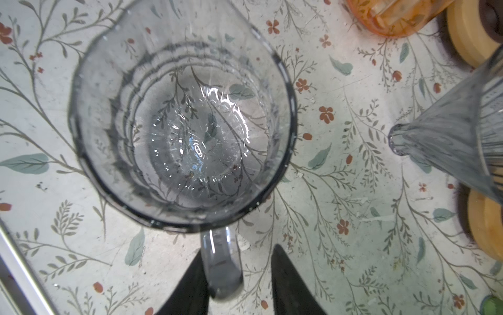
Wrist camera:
1. Advance the TCP 0.18 m along its approach direction: would it remain short of the grey jug located at column 182, row 117?
Options: Yes | No
No
2. how much do i slide the jaws over and up or down so they're lined up on the grey jug located at column 182, row 117
Options: left by 0.050 m and up by 0.045 m | right by 0.050 m and up by 0.045 m | right by 0.050 m and down by 0.045 m | left by 0.050 m and down by 0.045 m
left by 0.050 m and up by 0.045 m
